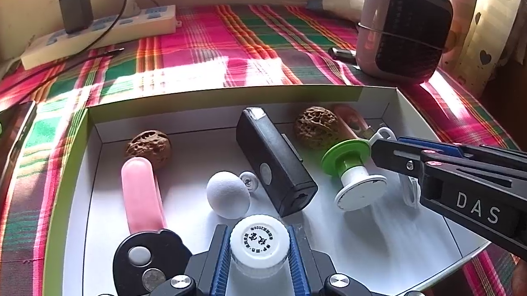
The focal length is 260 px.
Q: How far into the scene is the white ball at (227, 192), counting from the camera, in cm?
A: 12.7 centimetres
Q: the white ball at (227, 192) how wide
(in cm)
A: 2.2 centimetres
